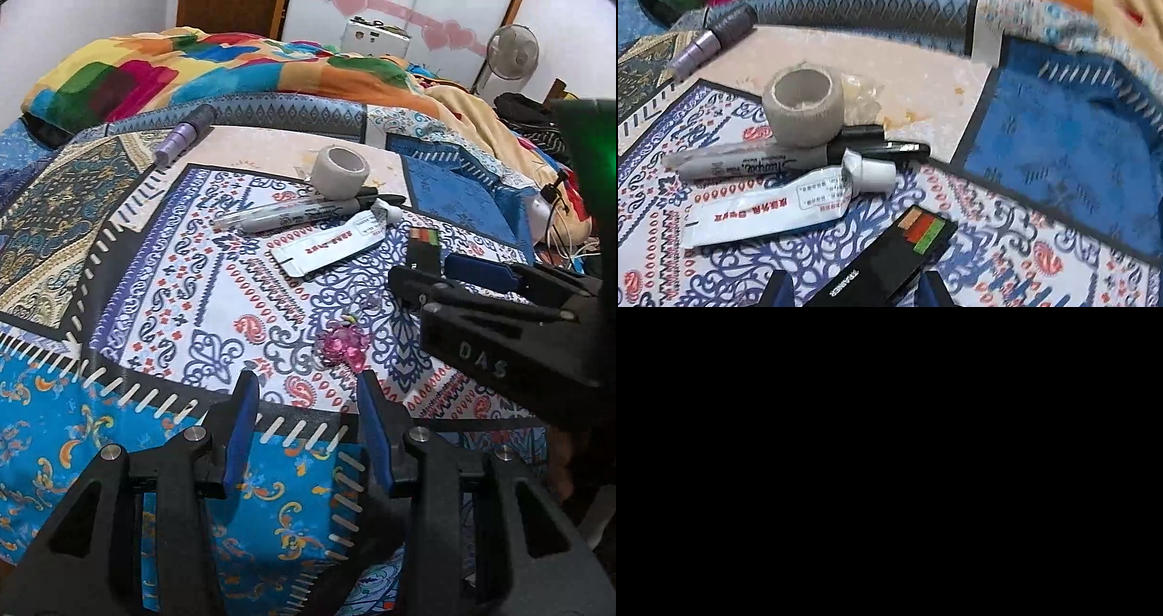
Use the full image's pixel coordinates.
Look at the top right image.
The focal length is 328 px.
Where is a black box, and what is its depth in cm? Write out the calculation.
Pixel: (871, 284)
Edges: (853, 259), (895, 305)
Apparent size = sqrt((895 - 853)^2 + (305 - 259)^2) = 62 px
Actual size: about 2.4 cm
Depth = focal length * actual size / apparent size = 328 * 2.4 / 62 = 12.7 cm
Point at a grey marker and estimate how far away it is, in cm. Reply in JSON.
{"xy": [757, 164], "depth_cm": 15.3}
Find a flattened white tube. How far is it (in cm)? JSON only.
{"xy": [776, 205], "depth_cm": 14.4}
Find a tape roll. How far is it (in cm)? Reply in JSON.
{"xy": [803, 110], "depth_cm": 13.2}
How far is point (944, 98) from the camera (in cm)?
18.1
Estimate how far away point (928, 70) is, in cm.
19.6
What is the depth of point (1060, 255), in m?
0.12
